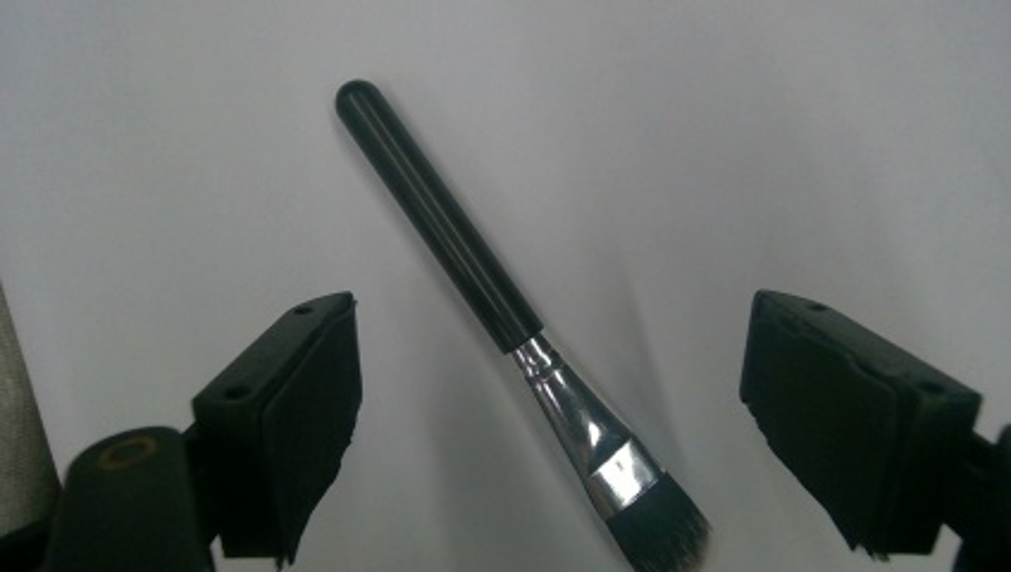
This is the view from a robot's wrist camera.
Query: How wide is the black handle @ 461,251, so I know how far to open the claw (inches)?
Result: 0.5 in
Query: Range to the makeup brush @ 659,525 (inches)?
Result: 4.9 in
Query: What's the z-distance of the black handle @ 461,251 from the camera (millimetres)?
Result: 125 mm
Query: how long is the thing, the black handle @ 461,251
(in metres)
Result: 0.077 m
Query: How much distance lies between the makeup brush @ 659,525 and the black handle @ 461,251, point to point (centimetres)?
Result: 8.2 cm
